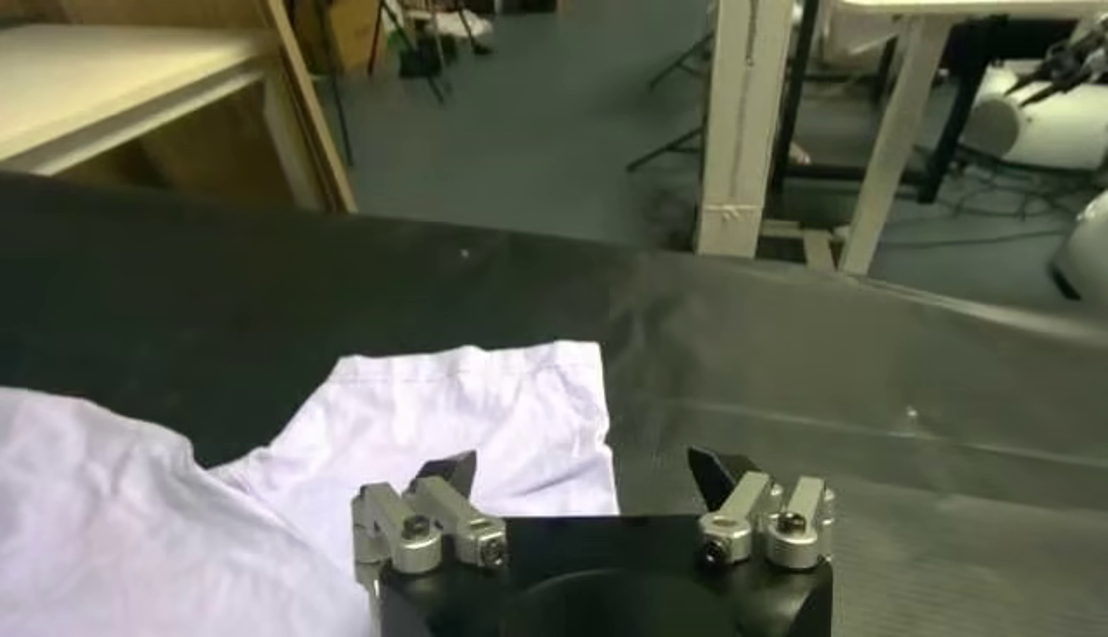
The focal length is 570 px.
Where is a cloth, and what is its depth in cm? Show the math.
Location: (405, 411)
Edge pixels: (240, 489), (605, 408)
Size in pixels = √((605 - 240)² + (489 - 408)²) = 374 px
Physical size ≈ 17.9 cm
Distance from the camera = focal length · physical size / size in pixels = 570 · 17.9 / 374 = 27.3 cm
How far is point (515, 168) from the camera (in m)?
2.401
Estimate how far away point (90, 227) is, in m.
0.473
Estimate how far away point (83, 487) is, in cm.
27.1
